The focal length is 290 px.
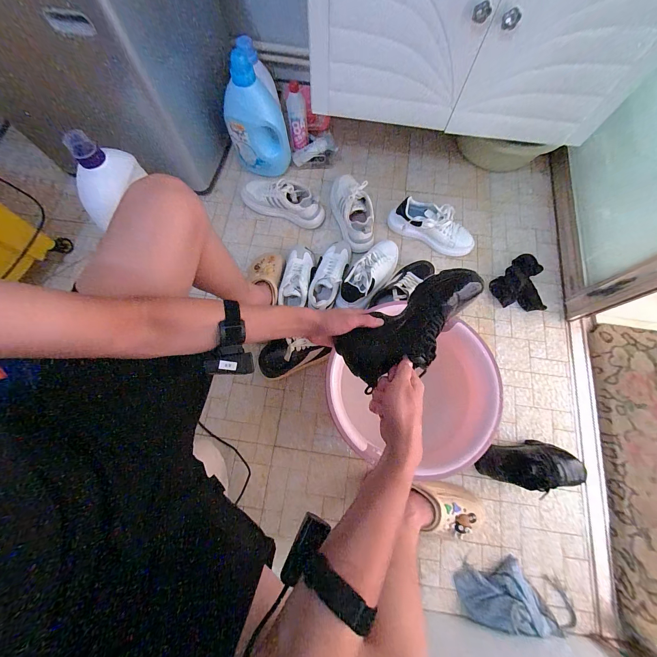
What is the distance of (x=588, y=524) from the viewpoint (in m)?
0.752

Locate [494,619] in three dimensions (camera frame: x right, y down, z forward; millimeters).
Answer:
(384, 671, 665)

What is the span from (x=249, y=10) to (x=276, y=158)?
459 mm

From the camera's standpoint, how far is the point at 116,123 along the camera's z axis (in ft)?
2.940

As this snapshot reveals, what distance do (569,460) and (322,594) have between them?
82.9 cm

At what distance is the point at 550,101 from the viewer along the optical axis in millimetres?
731

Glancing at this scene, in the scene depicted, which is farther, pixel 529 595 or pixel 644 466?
pixel 644 466

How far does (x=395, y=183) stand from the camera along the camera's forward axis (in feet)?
3.452

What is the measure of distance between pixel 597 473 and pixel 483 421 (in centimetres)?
40.8

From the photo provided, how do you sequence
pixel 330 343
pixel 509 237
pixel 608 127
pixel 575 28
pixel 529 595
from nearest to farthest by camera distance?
pixel 330 343 < pixel 575 28 < pixel 529 595 < pixel 608 127 < pixel 509 237

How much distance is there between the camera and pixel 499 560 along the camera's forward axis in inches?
28.37

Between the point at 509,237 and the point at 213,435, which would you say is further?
the point at 509,237

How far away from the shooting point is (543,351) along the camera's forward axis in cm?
87.1

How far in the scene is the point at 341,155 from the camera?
1.036m

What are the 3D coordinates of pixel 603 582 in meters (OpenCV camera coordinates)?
(0.686, 0.634, 0.720)

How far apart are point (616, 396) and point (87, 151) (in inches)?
60.19

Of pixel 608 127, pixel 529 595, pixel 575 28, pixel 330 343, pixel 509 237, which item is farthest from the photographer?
pixel 509 237

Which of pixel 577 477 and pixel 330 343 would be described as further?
pixel 577 477

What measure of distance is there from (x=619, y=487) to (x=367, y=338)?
86.7cm

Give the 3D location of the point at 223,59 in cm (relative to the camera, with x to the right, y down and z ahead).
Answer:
(-27.0, -69.3, 74.3)

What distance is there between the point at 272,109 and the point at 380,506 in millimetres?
1046

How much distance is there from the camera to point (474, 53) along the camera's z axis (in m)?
0.653

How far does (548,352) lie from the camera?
86.9cm
